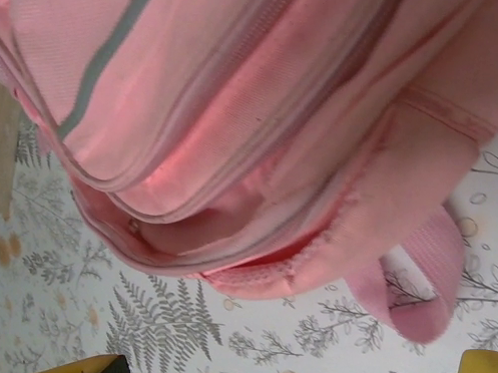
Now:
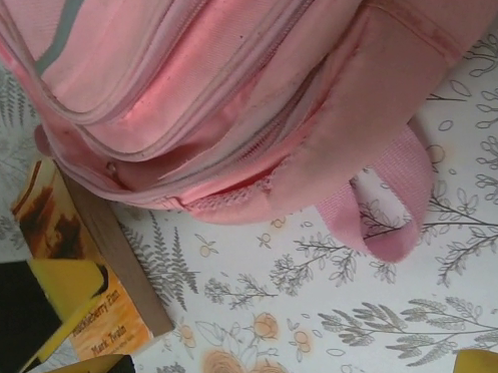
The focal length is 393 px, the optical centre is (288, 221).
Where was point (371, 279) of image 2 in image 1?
[399, 348]
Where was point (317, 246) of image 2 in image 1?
[342, 310]
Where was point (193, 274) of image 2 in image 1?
[217, 325]
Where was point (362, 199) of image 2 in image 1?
[389, 267]
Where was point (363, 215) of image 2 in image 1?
[390, 283]
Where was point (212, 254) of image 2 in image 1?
[236, 308]
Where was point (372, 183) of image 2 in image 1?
[399, 254]
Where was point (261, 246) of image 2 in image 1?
[284, 305]
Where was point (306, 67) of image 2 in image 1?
[328, 161]
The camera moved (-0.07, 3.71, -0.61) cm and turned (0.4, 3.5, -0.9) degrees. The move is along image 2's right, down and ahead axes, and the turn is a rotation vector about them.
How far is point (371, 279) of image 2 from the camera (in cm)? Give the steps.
Same point in image 1: (399, 348)
Lens distortion: small
With the camera's turn undone = (399, 348) rotated by (-0.4, -3.5, 0.9) degrees = (372, 351)
Parallax in y = 351 - 279 = 72 px
Pixels from centre = 351 - 221 = 130 px
Depth = (focal length * move down - pixels from centre * move ahead) / parallax = (393 * 3.71 - 130 * (-0.61)) / 72 = (1458.03 - (-79.3)) / 72 = 1537.33 / 72 = 21.4 cm
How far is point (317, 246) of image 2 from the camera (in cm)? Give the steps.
Same point in image 1: (342, 310)
Lens distortion: small
With the camera's turn undone = (342, 310) rotated by (-0.4, -3.5, 0.9) degrees = (316, 313)
Parallax in y = 313 - 246 = 67 px
Pixels from centre = 313 - 221 = 92 px
Depth = (focal length * move down - pixels from centre * move ahead) / parallax = (393 * 3.71 - 92 * (-0.61)) / 67 = (1458.03 - (-56.12)) / 67 = 1514.15 / 67 = 22.6 cm
